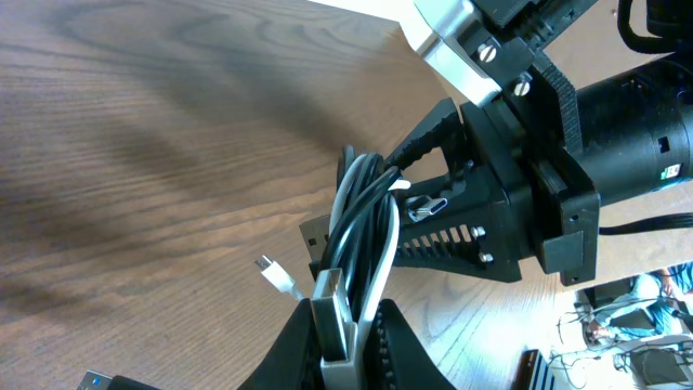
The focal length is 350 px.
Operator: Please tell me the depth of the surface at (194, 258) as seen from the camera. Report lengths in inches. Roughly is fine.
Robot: 12 in
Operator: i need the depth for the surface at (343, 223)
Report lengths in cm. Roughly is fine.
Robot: 9 cm
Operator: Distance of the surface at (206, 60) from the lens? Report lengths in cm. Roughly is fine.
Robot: 40 cm
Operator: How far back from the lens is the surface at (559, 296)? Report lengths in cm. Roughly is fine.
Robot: 84 cm
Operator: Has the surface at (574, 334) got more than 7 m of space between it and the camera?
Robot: nope
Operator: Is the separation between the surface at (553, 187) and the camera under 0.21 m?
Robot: yep
